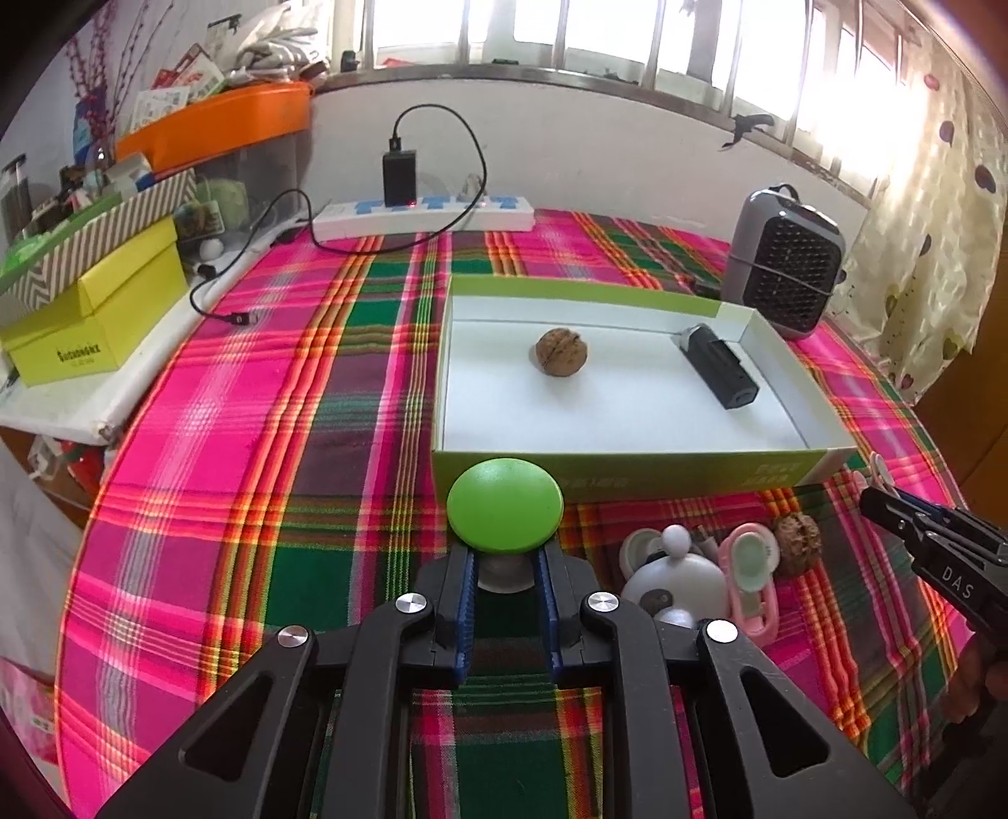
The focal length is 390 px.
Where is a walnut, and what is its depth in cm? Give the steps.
Location: (561, 351)
Endpoints: (544, 333), (576, 372)
Size in pixels = sqrt((576 - 544)**2 + (372 - 333)**2) = 50 px
Actual size ~ 2.8 cm
Depth = focal length * actual size / size in pixels = 390 * 2.8 / 50 = 21.8 cm
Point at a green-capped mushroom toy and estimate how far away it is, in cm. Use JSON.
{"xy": [504, 504], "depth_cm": 10.7}
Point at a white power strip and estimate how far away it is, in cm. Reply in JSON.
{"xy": [423, 215], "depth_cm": 37.1}
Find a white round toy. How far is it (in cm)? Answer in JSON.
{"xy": [678, 580], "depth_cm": 11.9}
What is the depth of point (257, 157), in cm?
32.2
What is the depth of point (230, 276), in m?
0.32
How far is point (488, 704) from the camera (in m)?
0.11
